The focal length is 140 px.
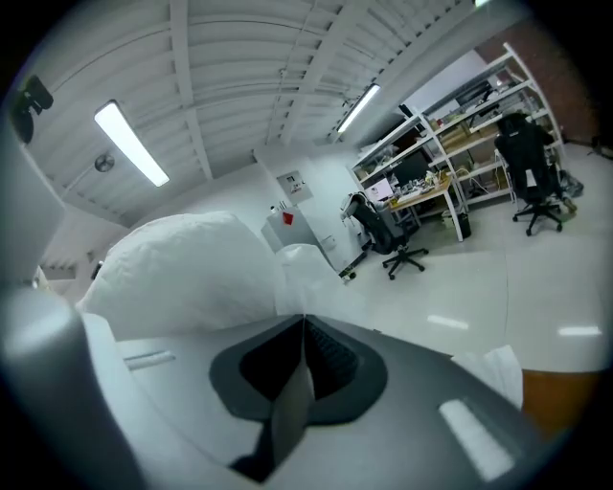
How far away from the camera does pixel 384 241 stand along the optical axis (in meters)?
1.483
